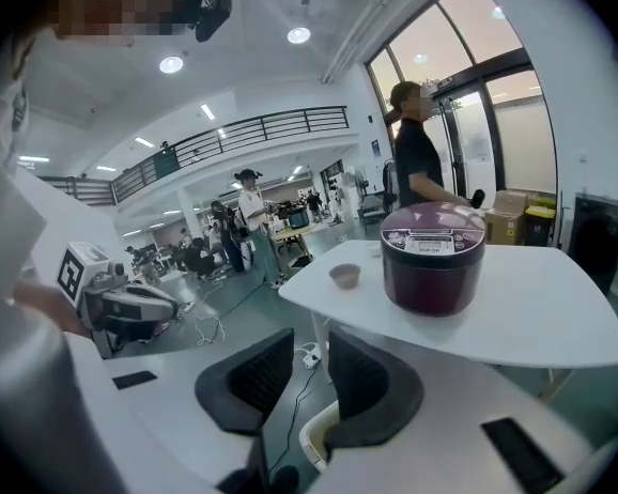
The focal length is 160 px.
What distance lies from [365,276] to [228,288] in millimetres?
2654

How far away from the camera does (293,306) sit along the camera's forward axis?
1734 millimetres

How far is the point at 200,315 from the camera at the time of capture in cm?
193.8

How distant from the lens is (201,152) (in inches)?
140.01

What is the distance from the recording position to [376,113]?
3.27m

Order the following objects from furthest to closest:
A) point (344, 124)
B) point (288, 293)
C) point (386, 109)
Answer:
1. point (344, 124)
2. point (386, 109)
3. point (288, 293)

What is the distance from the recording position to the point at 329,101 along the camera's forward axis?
3.97 m

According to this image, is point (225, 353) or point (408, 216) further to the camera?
point (225, 353)

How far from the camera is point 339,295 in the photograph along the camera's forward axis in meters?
0.53

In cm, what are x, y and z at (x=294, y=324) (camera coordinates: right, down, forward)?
(-14.1, 74.3, 145.8)

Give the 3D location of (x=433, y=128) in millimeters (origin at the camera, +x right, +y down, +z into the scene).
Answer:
(2473, -2375, 2280)

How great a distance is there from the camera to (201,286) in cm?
301.3

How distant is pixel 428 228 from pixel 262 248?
2.06 m

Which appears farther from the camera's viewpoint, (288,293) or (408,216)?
(288,293)

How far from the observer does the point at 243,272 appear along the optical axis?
3.18m

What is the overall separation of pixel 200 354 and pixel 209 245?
318.4 cm

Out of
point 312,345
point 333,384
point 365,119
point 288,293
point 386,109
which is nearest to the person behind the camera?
point 288,293

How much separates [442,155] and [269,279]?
3932mm

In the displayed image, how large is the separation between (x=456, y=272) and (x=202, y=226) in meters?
5.12

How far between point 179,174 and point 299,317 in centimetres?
459.2

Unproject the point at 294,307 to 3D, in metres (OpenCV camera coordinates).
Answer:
(-0.162, 0.668, 1.720)

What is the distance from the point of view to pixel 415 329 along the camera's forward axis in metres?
0.32

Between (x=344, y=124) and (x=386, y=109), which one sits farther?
(x=344, y=124)
